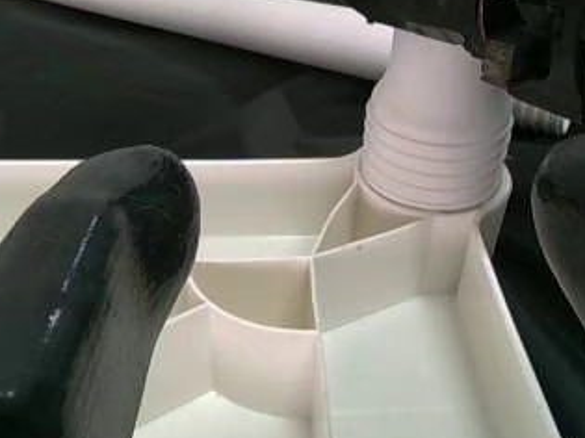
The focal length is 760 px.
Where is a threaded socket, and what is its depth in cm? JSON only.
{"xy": [437, 153], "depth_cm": 23.0}
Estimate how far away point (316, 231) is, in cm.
27.0
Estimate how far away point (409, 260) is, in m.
0.241
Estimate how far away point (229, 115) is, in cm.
36.3
